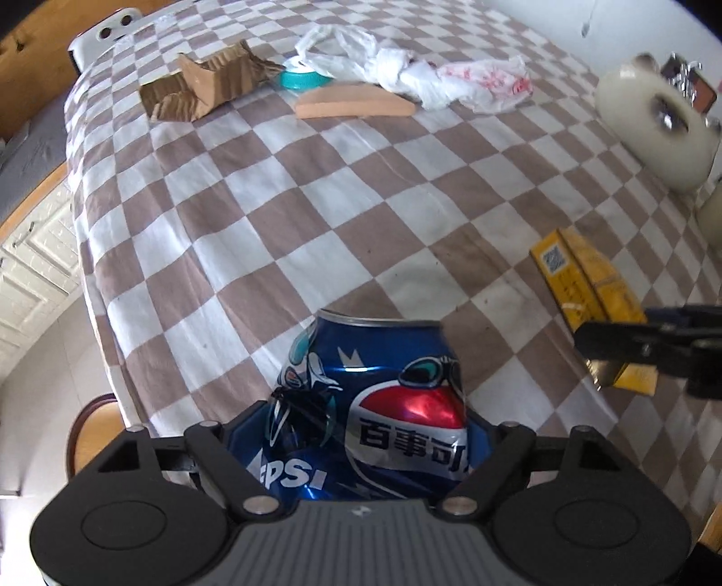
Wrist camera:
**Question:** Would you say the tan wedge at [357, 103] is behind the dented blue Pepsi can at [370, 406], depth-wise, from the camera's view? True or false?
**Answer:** True.

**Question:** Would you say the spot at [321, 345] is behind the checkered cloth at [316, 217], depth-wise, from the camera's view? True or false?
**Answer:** False.

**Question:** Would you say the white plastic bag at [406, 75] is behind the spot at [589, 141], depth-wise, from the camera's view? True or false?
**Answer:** False.

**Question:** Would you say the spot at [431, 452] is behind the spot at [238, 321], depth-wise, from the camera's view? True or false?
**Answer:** False.

